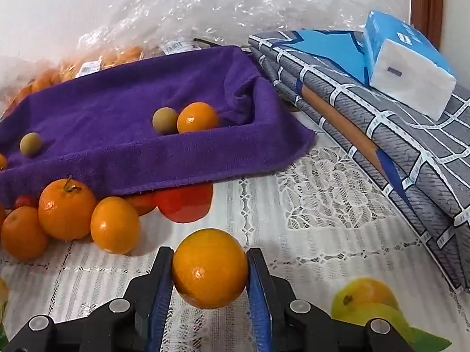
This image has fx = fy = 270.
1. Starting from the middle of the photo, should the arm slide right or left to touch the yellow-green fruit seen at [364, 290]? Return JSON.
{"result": "right"}
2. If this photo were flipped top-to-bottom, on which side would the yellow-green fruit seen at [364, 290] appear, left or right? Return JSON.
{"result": "right"}
